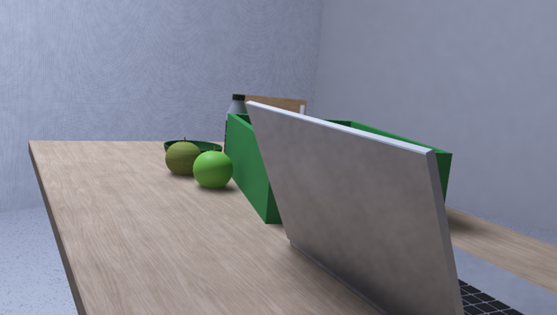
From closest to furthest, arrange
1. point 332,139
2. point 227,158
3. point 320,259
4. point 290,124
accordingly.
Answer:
point 332,139, point 290,124, point 320,259, point 227,158

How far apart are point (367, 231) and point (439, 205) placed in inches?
4.58

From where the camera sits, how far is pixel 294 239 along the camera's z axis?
2.170 feet

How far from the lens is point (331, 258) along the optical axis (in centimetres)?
57.2

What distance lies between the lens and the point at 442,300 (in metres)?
0.399

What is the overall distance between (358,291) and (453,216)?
0.429 m

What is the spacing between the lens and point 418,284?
423mm

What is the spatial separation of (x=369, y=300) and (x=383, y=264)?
0.260 feet

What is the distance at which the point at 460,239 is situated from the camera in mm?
777

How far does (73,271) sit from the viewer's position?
548 mm

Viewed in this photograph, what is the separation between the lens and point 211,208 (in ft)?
2.681

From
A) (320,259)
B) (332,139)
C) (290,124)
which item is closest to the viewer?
(332,139)

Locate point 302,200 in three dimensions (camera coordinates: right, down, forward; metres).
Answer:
(0.028, 0.048, 0.580)

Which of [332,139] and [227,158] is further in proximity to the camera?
[227,158]

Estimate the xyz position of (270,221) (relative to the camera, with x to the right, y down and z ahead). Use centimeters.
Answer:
(-1.2, 9.6, 76.5)

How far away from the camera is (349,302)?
1.745 ft

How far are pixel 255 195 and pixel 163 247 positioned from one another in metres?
0.229

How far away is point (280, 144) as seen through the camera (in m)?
0.571

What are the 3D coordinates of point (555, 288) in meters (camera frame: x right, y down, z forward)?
(0.337, 0.159, 0.619)

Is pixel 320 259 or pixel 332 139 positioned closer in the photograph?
pixel 332 139

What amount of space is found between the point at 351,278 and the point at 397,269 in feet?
0.358

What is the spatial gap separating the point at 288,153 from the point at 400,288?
0.616 feet
